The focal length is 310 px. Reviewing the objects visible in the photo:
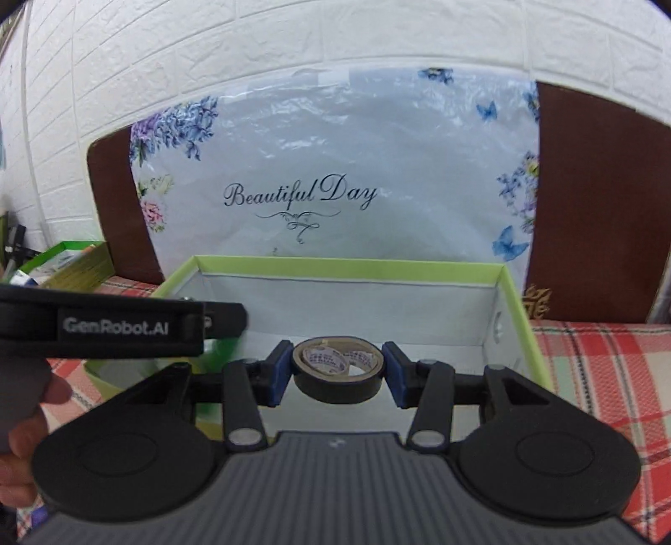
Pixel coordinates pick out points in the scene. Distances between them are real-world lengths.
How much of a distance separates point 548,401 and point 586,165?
260mm

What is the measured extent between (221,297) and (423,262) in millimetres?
188

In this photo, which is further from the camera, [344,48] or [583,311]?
[583,311]

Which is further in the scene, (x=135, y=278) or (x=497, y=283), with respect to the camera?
(x=135, y=278)

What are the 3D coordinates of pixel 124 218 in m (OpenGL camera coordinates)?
(-0.329, 0.082, -0.400)

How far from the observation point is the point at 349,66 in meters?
0.246

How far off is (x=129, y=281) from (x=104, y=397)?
14.52 inches

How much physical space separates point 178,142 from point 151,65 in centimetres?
13.8

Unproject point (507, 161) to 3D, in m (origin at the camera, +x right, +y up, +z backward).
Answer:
(0.149, 0.095, -0.230)

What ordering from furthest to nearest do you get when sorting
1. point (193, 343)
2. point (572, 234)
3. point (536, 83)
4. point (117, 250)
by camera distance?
1. point (117, 250)
2. point (572, 234)
3. point (536, 83)
4. point (193, 343)

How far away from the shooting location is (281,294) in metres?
0.265

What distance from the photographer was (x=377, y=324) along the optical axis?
26.0cm

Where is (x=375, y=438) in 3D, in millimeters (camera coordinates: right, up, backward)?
(8, -34, -56)

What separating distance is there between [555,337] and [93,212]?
722mm

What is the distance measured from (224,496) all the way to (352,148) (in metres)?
0.273

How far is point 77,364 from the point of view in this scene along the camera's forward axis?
264mm

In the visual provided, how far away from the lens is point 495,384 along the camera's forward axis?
0.076 m

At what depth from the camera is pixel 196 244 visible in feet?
1.214

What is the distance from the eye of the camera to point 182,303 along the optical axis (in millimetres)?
104

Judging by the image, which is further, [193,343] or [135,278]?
[135,278]

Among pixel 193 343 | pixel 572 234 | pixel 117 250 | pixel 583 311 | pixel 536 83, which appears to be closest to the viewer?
pixel 193 343

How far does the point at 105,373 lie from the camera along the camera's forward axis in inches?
6.24

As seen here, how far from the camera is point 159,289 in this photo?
0.228 m
